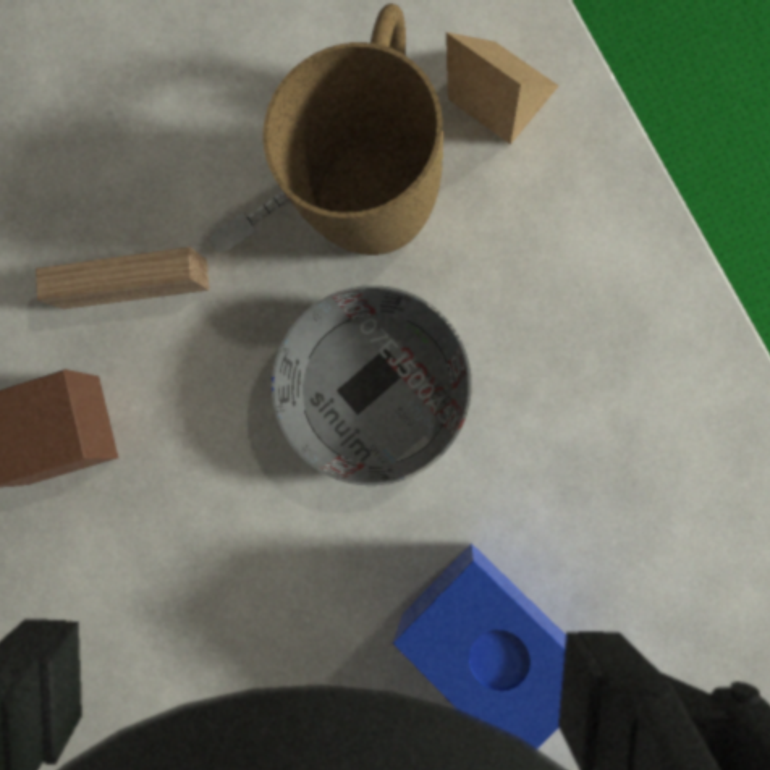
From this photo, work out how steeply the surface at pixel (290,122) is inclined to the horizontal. Roughly 89°
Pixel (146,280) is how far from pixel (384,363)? Roughly 15 centimetres
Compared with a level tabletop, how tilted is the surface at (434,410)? Roughly 0°
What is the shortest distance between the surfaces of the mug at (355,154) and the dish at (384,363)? Roughly 2 centimetres
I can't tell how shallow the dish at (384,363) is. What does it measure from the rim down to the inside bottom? Roughly 3 centimetres
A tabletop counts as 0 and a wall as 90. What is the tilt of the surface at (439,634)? Roughly 0°
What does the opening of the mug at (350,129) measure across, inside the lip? Roughly 8 centimetres
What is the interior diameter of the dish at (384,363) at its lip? Roughly 11 centimetres
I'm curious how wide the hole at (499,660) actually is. Roughly 3 centimetres
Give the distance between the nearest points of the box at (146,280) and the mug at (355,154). Roughly 7 centimetres
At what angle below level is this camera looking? Roughly 82°
